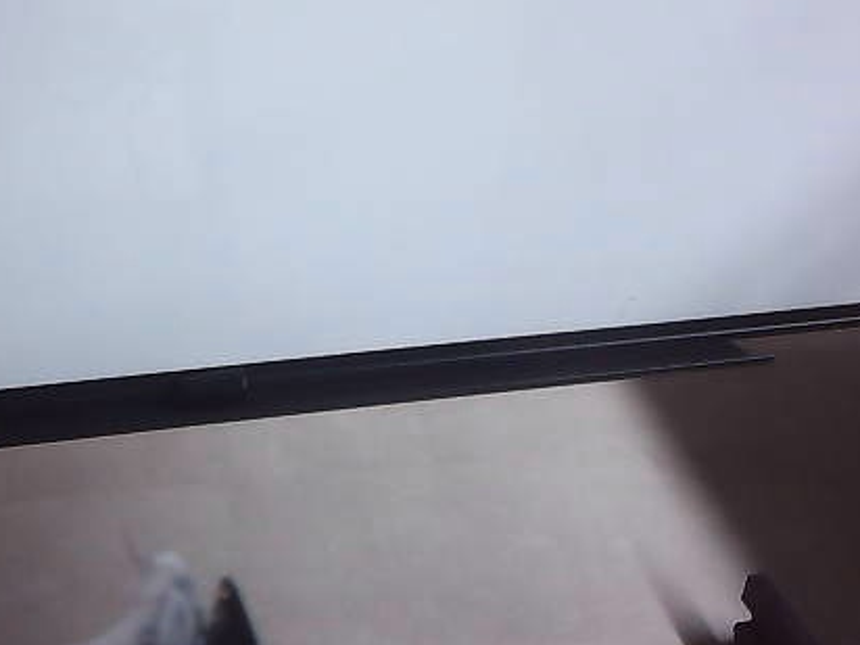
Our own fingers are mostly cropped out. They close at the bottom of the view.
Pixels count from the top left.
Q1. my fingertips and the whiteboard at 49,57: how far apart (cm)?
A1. 31.8cm

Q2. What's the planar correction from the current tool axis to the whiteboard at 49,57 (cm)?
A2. 9.1cm to the left, 4.2cm down

